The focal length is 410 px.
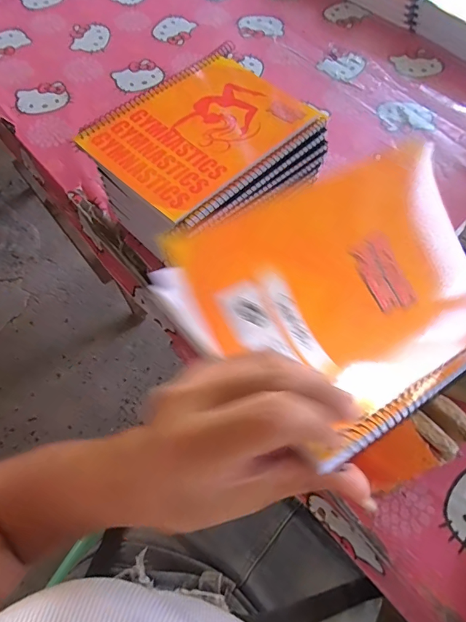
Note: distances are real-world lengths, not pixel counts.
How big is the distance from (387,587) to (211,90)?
0.526m

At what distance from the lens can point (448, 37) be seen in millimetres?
684

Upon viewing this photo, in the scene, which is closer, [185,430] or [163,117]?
[185,430]

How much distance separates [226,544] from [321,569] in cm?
12.3

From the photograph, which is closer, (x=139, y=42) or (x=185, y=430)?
(x=185, y=430)

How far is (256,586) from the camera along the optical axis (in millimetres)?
447

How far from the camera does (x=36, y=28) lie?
0.742 m

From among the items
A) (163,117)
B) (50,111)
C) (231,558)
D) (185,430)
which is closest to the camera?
(185,430)

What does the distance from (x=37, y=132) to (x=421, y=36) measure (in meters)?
0.658

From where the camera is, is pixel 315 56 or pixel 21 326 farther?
pixel 21 326

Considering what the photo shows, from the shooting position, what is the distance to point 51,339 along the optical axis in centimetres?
144.7

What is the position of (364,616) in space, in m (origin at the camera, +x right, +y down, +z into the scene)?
(0.158, 0.367, 0.493)

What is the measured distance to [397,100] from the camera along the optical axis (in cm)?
63.7

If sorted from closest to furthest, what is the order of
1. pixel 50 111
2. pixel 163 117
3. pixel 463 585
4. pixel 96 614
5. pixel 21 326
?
pixel 96 614 → pixel 463 585 → pixel 163 117 → pixel 50 111 → pixel 21 326

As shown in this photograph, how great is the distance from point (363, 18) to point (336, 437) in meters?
0.842

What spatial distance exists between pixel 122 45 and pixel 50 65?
0.128 meters

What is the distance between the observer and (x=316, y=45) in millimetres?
706

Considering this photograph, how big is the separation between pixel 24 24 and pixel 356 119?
2.041 ft

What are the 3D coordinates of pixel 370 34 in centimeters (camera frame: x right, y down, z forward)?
(24.1, -48.3, 71.8)

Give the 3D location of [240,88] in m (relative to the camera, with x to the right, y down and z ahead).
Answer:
(0.008, -0.236, 0.437)

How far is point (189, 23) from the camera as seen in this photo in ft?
2.421

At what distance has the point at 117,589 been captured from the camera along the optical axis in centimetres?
22.9

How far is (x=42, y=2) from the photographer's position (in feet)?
2.560
